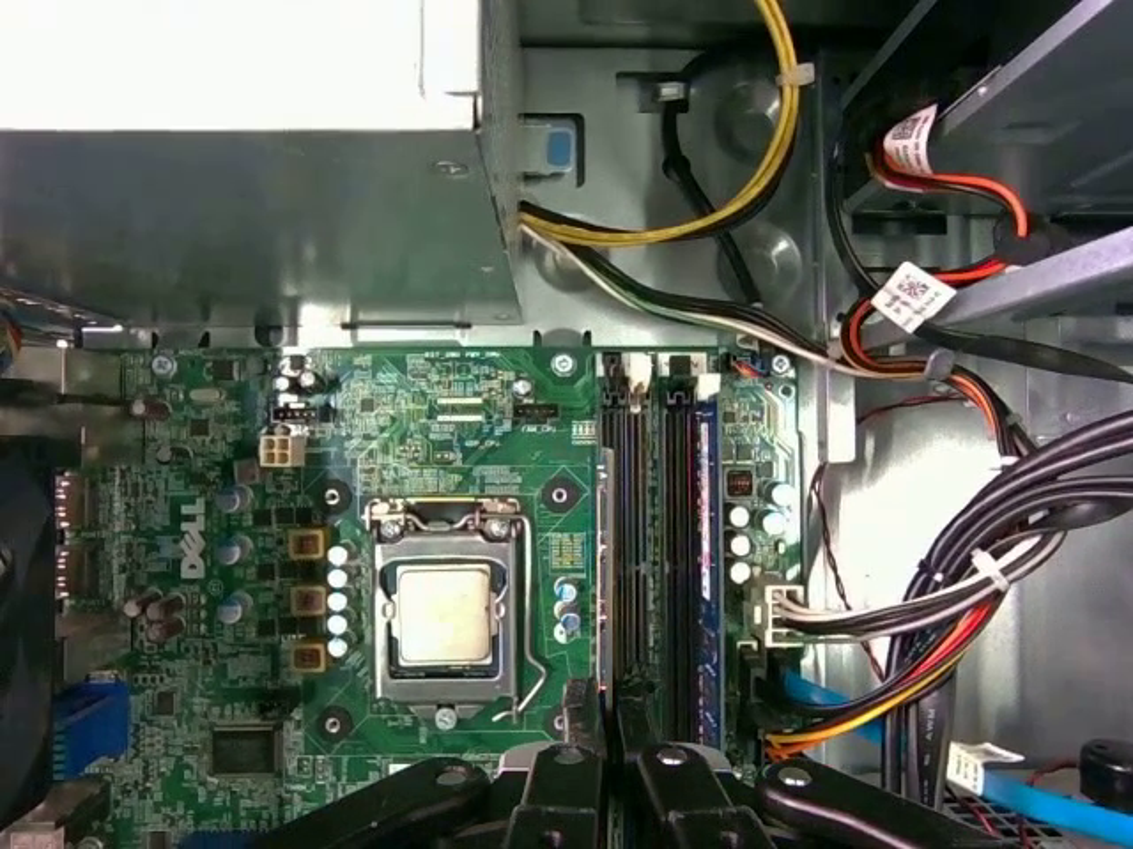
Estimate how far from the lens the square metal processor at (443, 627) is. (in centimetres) 22.6 cm
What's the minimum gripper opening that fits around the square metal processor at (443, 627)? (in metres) 0.030 m
